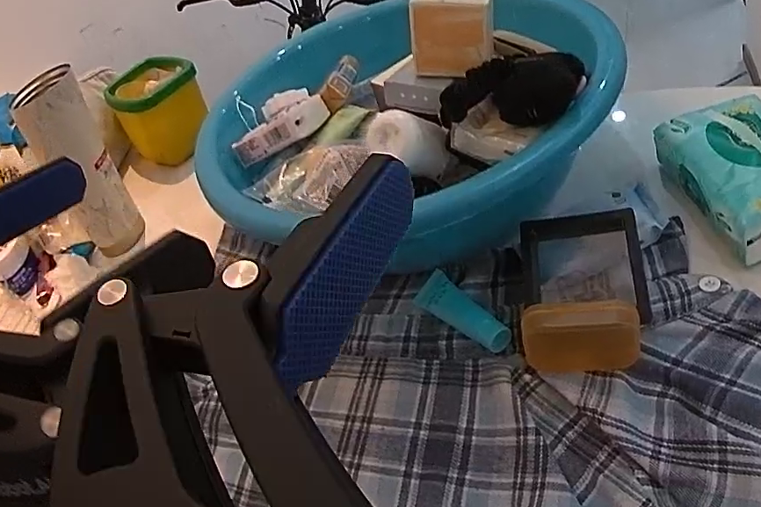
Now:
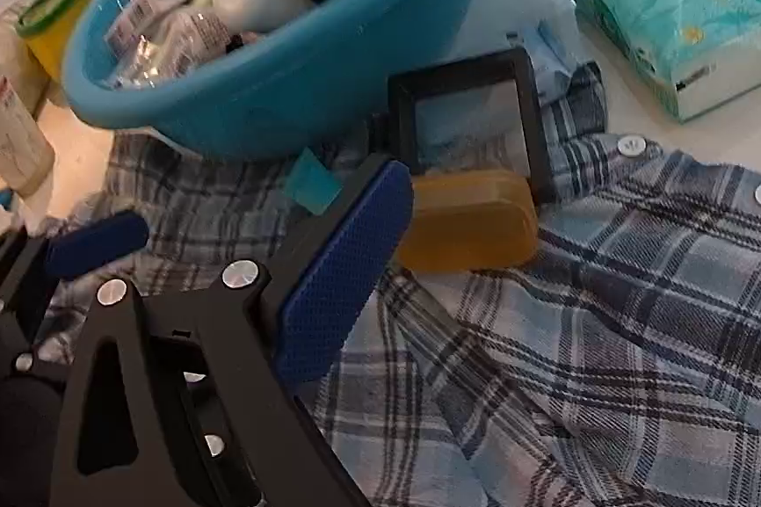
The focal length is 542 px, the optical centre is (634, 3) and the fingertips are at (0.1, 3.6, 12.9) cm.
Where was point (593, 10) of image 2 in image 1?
[678, 174]
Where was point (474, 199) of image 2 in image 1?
[596, 321]
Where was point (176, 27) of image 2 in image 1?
[326, 160]
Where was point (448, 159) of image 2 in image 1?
[562, 287]
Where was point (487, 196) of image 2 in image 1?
[608, 319]
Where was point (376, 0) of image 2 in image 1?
[527, 172]
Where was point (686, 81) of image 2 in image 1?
[754, 238]
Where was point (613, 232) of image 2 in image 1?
[695, 346]
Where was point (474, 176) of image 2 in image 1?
[597, 304]
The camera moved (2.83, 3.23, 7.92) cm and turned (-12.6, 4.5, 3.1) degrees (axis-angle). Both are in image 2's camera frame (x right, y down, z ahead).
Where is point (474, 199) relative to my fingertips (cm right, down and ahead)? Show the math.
In image 1: (596, 321)
Lens distortion: too large to triangulate
Estimated depth ~ 17.8 cm
Right of the camera ~ -5.7 cm
Down from the camera ~ 7.0 cm
From the fingertips = (right, down, depth) - fingertips = (-5.7, 7.0, 17.8) - (0.1, 3.6, 12.9) = (-5.8, 3.4, 4.9) cm
Is that point where the fingertips would close? no
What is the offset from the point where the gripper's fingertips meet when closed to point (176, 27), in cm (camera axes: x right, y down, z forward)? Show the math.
In image 1: (326, 160)
Lens distortion: too large to triangulate
Estimated depth ~ 20.7 cm
Right of the camera ~ -24.0 cm
Down from the camera ~ 1.3 cm
From the fingertips = (right, down, depth) - fingertips = (-24.0, 1.3, 20.7) - (0.1, 3.6, 12.9) = (-24.1, -2.3, 7.8) cm
Is that point where the fingertips would close? no
